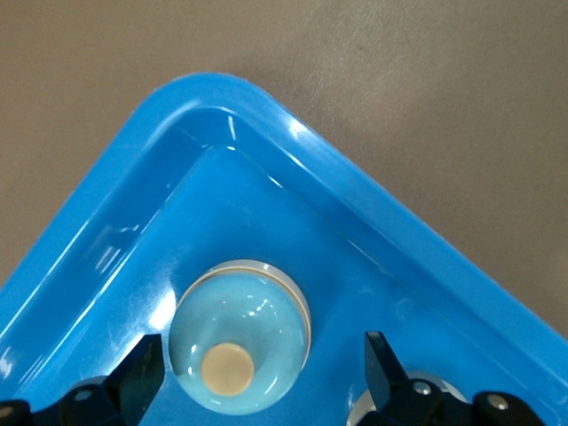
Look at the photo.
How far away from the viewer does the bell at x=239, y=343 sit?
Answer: 133 mm.
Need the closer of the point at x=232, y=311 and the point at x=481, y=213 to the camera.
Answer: The point at x=232, y=311.
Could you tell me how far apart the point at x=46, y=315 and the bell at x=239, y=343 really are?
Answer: 89 mm.
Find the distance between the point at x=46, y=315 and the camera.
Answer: 150 mm.
